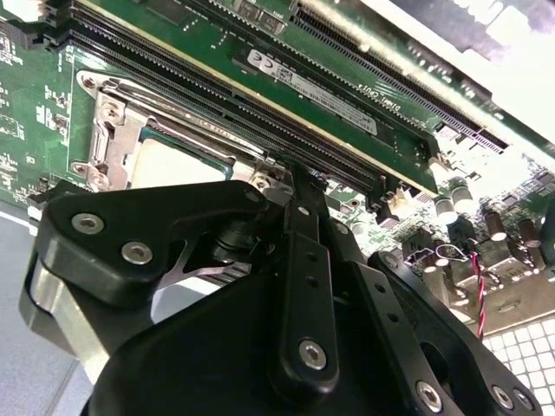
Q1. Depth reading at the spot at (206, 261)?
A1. Roughly 105 mm

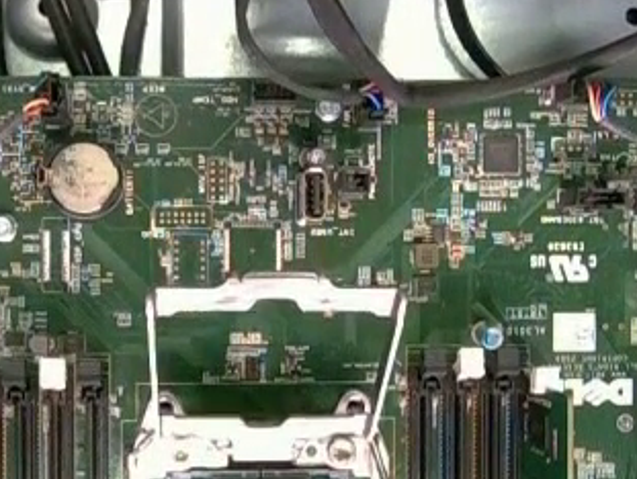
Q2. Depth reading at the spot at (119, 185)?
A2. Roughly 229 mm

